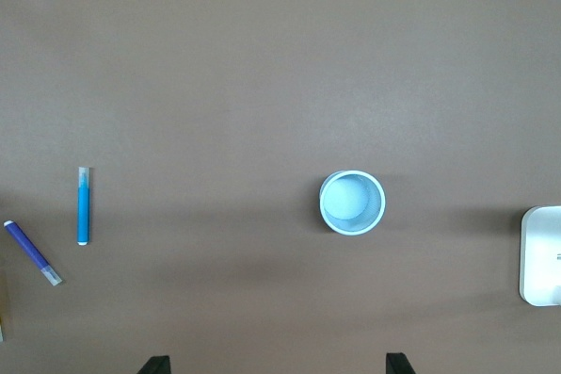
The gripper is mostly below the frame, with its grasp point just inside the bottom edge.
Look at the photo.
Query: how much do we translate the arm in the plane perpendicular to the gripper's axis to target the cup @ (352,197)
[cm] Reply in plain English.
Result: The planar move that aligns the end effector with the cup @ (352,197) is 9.4 centimetres right and 5.9 centimetres up.
